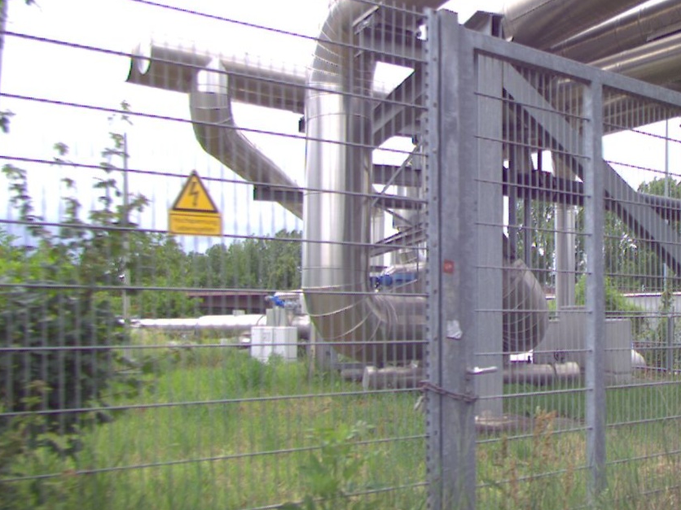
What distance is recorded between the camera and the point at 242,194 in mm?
3114

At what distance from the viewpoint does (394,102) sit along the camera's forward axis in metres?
3.51

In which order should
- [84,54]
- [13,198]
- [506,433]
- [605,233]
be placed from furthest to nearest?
[506,433], [605,233], [84,54], [13,198]

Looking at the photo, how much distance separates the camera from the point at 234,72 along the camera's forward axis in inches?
127

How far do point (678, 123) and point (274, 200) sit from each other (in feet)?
8.55

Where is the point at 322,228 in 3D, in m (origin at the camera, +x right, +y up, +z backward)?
(-0.06, 0.10, -3.35)

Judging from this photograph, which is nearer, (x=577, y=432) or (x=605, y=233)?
(x=605, y=233)

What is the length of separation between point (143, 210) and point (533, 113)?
1943 millimetres

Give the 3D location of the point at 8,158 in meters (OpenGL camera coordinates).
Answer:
(-1.04, 0.29, -2.82)

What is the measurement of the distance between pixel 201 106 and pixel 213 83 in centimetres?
9

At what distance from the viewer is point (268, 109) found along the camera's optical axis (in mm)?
3209

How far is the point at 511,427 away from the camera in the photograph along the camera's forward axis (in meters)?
7.42

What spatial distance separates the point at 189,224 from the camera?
3110mm

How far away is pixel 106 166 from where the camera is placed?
10.5ft

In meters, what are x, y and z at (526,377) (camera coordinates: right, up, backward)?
(2.97, -1.88, -12.54)

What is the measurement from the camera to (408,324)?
36.3 feet

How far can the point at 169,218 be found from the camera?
3.09 metres

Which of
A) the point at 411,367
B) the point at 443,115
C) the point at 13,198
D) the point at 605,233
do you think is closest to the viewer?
the point at 13,198

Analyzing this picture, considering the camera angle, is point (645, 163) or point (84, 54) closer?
point (84, 54)

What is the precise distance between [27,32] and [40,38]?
41mm

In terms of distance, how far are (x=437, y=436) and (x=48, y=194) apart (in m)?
5.41

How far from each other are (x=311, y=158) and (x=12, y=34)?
106cm
